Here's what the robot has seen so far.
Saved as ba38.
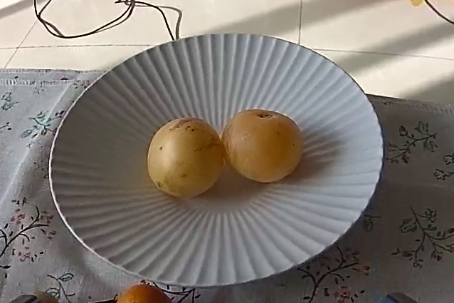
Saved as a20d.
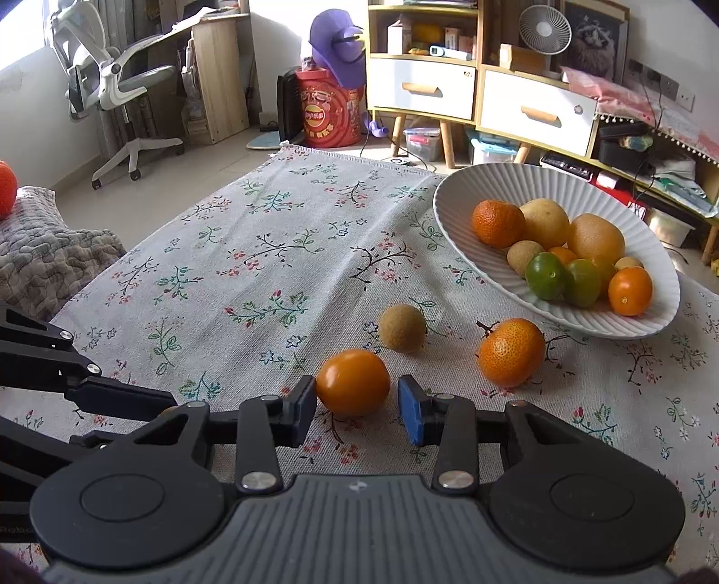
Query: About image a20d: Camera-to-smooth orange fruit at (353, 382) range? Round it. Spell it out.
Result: Fifteen centimetres.
